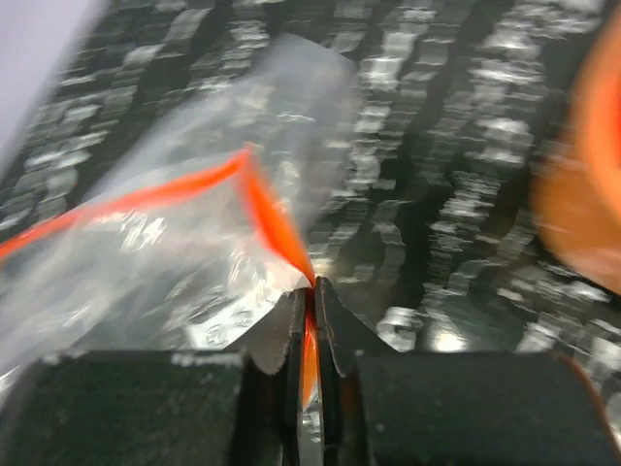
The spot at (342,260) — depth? 351 millimeters, roughly.
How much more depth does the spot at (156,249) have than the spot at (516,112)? Around 69 millimeters, I think.
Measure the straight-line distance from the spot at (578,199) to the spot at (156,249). Close to 371 millimeters.
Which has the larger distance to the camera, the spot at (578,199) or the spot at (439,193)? The spot at (439,193), I'd say.
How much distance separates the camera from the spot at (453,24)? Roughly 362 millimeters from the viewpoint.
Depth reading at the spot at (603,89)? Roughly 165 millimeters.
